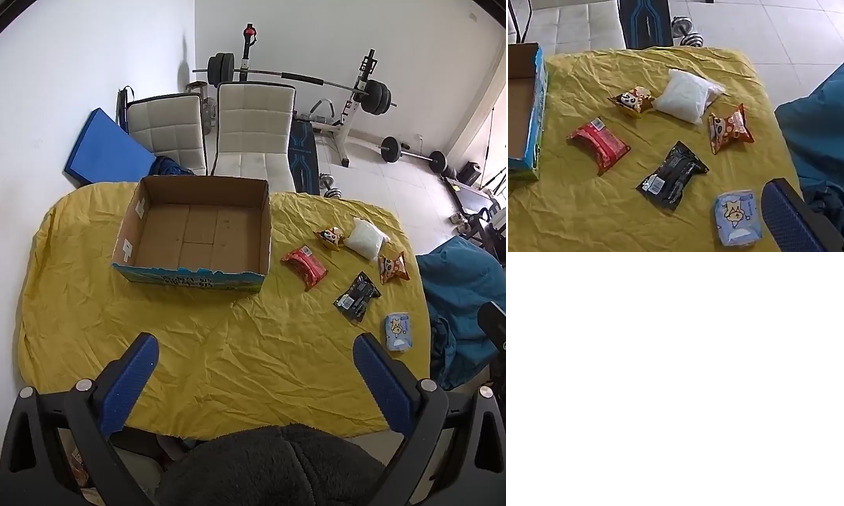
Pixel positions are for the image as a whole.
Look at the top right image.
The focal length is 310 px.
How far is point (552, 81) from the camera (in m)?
0.674
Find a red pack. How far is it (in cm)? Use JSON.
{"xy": [598, 145], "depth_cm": 56.7}
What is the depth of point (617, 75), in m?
0.687
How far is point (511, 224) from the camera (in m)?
0.488
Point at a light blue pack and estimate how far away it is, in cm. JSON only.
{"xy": [736, 218], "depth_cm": 47.6}
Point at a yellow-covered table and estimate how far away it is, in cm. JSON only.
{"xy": [595, 248], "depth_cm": 47.3}
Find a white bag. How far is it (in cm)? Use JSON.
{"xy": [686, 96], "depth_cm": 60.8}
